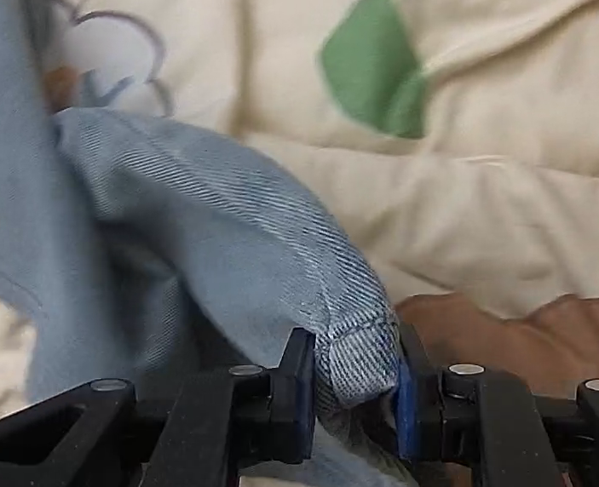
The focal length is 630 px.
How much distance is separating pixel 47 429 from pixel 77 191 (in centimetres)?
20.0

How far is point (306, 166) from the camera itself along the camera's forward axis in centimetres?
30.3

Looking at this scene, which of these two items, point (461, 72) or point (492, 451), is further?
point (461, 72)

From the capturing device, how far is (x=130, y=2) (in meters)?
0.321

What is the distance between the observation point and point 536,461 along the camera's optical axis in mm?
68

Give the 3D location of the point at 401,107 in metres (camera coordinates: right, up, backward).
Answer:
(0.049, 0.065, -0.297)

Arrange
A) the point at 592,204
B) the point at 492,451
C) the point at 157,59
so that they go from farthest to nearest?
the point at 157,59, the point at 592,204, the point at 492,451

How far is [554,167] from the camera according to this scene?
28.3 cm

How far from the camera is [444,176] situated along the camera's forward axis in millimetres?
290

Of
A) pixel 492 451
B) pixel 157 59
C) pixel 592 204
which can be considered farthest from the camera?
pixel 157 59

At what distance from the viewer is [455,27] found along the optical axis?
28.9cm

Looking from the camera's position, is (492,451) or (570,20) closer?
(492,451)

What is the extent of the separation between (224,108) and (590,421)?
0.260 meters

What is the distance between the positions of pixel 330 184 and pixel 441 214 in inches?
2.16

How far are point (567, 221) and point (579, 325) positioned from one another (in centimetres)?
5.0

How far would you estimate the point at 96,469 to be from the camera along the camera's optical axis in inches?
2.81

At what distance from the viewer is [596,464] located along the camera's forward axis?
0.074 m

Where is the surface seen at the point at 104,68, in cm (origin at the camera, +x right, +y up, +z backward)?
(-10.8, 9.3, -32.3)

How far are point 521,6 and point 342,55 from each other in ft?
0.306

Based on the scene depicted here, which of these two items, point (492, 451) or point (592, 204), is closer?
point (492, 451)

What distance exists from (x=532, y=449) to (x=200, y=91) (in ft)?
0.897

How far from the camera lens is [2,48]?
0.306m

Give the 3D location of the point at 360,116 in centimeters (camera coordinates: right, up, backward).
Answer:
(2.9, 6.1, -30.0)
